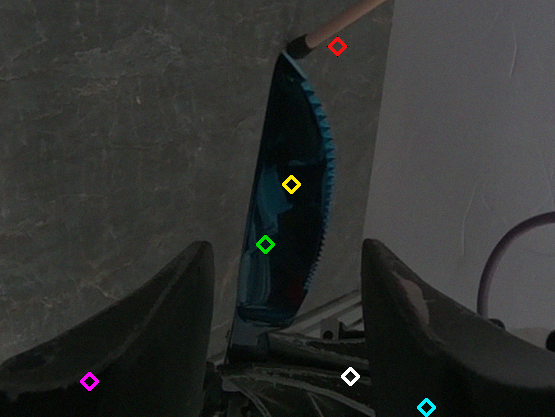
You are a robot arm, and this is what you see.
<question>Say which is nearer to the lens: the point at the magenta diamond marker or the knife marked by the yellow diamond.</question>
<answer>Pretty sure it's the point at the magenta diamond marker.</answer>
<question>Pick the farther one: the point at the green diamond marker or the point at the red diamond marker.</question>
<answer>The point at the red diamond marker is farther.</answer>
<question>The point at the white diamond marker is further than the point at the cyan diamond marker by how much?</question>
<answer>Something like 6.2 inches.</answer>
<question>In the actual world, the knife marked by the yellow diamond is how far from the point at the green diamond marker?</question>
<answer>About 0.8 inches apart.</answer>
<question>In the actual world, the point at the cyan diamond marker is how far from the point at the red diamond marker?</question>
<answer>Approximately 23.9 inches.</answer>
